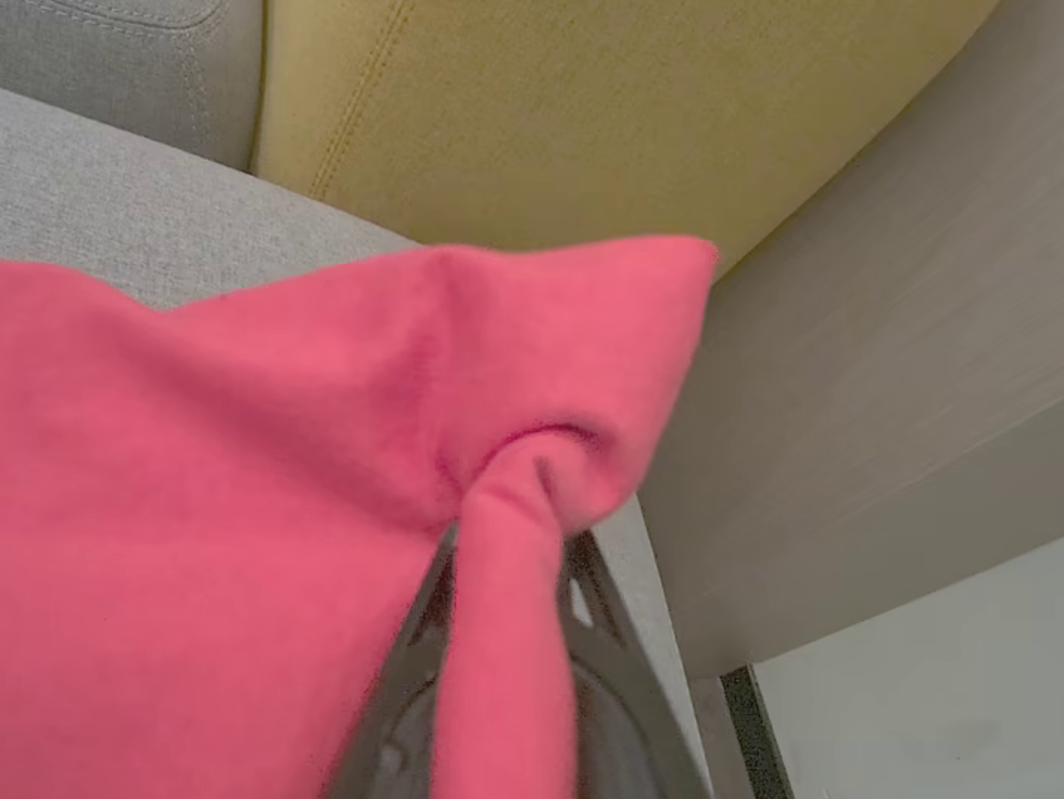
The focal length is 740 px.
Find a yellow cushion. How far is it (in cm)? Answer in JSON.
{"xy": [589, 58], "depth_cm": 34.1}
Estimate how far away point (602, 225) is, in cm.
43.1
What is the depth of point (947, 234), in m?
0.396
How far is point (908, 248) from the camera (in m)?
0.411
